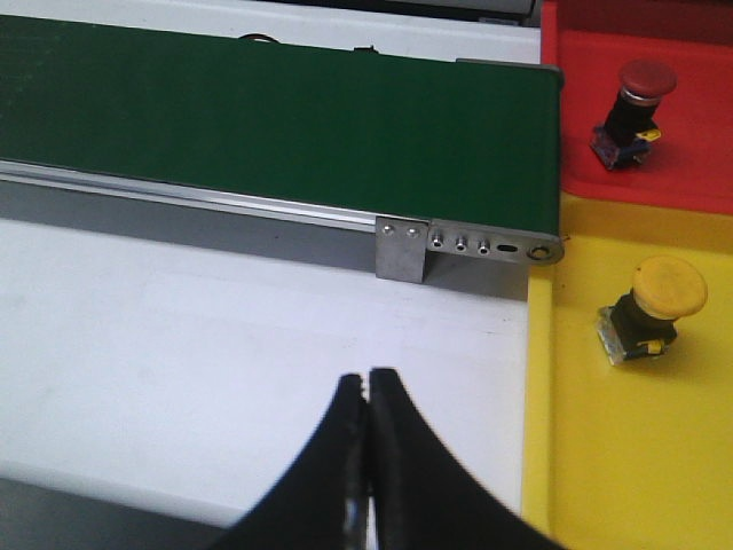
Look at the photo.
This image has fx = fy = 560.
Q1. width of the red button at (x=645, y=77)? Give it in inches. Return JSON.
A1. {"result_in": 1.5}

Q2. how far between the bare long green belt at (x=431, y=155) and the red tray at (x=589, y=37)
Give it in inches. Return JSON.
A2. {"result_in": 11.2}

